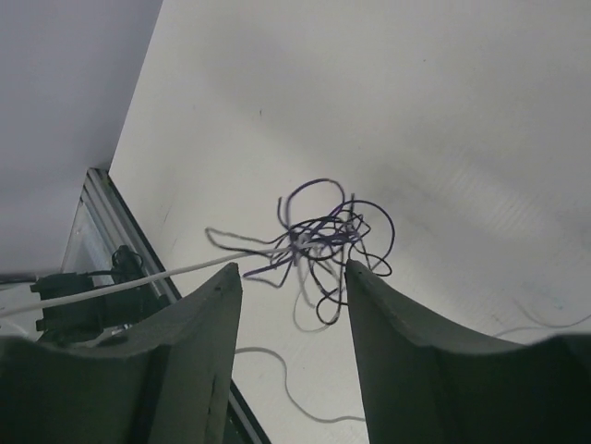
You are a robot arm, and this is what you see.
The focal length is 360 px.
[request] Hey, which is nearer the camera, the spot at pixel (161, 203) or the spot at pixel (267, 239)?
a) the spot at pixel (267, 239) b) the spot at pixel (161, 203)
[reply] a
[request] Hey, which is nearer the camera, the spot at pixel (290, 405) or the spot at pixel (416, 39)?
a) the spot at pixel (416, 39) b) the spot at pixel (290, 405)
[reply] a
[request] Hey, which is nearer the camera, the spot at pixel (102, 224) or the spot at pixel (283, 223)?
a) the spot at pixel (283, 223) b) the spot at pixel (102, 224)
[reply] a
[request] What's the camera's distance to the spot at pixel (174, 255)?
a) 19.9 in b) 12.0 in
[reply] a
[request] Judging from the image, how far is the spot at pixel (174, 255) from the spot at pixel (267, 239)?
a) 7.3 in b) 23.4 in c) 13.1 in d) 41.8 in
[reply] a
